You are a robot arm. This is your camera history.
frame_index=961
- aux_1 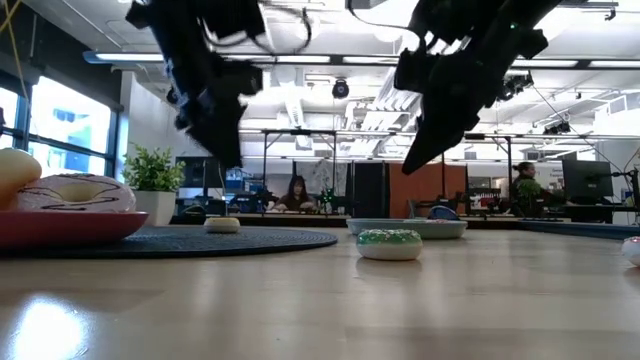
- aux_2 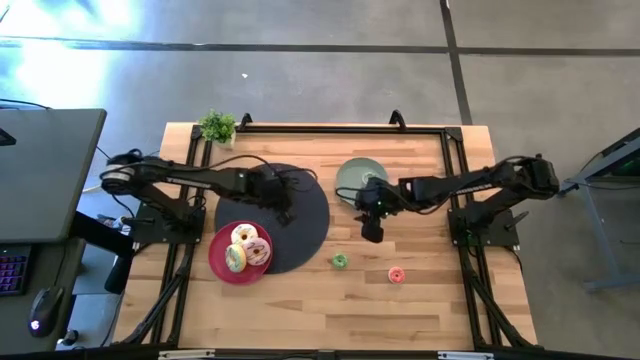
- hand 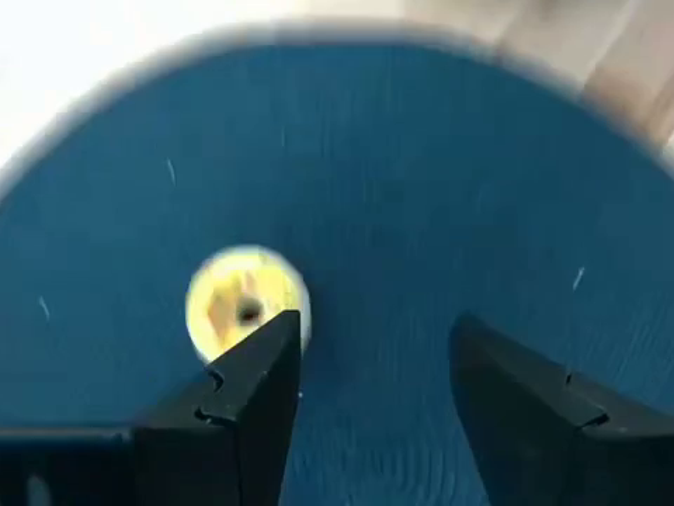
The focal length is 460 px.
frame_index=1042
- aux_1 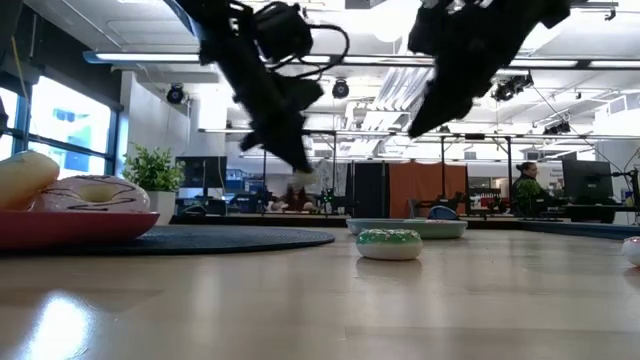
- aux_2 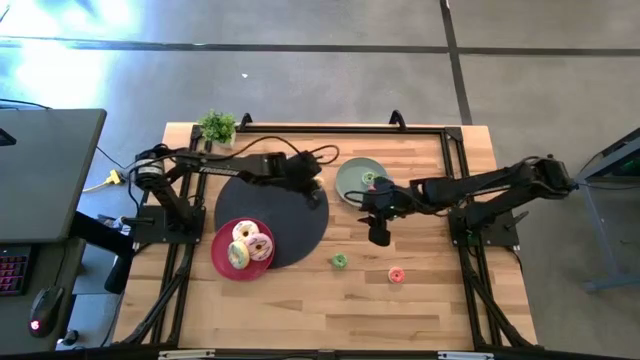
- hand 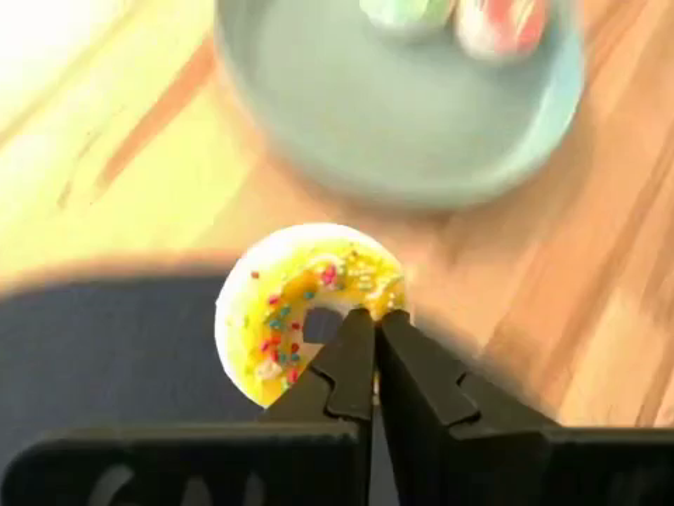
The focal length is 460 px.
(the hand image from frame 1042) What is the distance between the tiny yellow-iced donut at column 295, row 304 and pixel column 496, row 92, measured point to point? 19.0 centimetres
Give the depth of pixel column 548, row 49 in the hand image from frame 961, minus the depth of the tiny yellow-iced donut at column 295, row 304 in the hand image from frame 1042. 10.4 centimetres
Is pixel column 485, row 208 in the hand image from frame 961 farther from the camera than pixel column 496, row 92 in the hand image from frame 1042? No
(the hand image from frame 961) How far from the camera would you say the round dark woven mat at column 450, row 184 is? 20.0 centimetres
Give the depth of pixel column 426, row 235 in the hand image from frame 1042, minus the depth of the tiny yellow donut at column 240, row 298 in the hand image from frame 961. 2.8 centimetres
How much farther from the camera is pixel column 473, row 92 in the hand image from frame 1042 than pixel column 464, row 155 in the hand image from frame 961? 3.4 centimetres
